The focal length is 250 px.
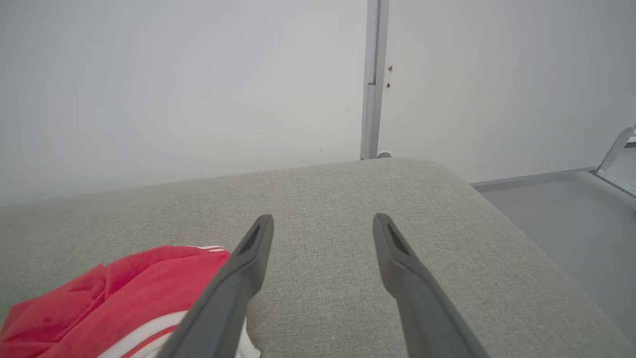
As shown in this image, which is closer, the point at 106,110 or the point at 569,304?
the point at 569,304

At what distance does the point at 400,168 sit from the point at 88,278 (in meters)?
0.441

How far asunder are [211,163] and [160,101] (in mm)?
169

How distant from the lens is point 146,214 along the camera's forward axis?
35.4 centimetres

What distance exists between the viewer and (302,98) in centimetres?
56.5

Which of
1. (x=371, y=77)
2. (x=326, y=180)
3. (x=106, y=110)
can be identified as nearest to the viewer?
(x=326, y=180)

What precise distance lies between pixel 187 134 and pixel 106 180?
0.224 meters

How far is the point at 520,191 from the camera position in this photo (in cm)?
93.5

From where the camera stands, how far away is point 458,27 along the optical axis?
599mm

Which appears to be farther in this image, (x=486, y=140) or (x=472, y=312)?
(x=486, y=140)

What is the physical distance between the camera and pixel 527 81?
0.717m

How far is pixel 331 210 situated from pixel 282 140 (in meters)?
0.312

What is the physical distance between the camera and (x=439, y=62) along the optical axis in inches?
25.04

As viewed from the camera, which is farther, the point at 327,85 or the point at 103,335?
the point at 327,85

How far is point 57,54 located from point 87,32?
2.81 inches

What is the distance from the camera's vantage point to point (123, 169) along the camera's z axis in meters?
0.560

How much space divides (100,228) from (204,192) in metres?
0.142

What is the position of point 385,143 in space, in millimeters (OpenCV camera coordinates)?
(203, -102, 734)

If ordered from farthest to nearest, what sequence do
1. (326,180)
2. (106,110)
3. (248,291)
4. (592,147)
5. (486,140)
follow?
1. (592,147)
2. (486,140)
3. (106,110)
4. (326,180)
5. (248,291)

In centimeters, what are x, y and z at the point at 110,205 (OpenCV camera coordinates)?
(-32.5, 4.3, 38.2)

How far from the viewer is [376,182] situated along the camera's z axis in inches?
16.27

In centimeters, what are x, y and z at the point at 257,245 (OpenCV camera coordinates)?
(-2.2, 2.4, 8.9)

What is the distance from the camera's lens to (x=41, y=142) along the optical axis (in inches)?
19.28
